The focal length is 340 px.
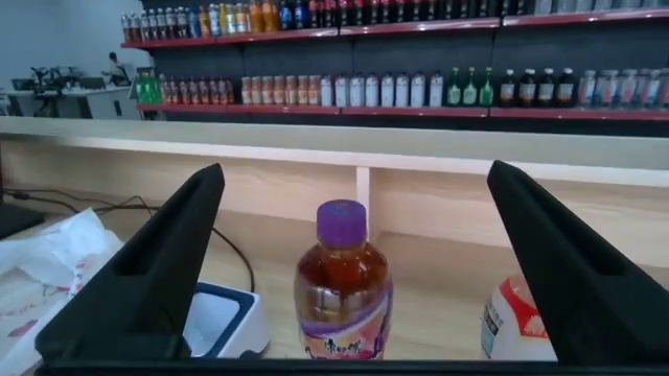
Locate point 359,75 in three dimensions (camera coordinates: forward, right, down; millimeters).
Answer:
(1841, 150, -614)

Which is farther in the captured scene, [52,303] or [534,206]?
[52,303]

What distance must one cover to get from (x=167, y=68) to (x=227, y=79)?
2.013ft

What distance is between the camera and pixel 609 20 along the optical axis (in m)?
1.35

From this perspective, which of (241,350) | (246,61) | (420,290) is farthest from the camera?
(246,61)

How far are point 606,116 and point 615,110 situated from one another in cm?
4.0

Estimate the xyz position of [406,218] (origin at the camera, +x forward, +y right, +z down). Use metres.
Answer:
(0.523, 0.115, 0.046)

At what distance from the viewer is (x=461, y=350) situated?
33.9 cm

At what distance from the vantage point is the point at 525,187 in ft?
0.35

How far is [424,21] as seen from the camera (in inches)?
63.43

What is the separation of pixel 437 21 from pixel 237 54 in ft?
3.84

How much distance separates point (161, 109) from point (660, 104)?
246.4cm

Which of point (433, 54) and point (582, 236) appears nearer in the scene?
point (582, 236)

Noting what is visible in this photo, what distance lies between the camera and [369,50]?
184.7 cm

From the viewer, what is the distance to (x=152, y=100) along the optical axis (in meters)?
2.11

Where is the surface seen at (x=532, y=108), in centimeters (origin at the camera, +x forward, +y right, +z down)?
(148.6, 88.7, -35.7)

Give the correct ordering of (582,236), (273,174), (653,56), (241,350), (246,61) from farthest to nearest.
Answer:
(246,61) > (653,56) > (273,174) > (241,350) > (582,236)

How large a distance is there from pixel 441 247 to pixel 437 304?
11.7 cm

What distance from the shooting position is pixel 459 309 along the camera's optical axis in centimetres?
38.6

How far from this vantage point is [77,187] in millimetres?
800

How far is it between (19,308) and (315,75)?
1.79 meters

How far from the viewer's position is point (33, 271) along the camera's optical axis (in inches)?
19.61

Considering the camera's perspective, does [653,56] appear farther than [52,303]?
Yes
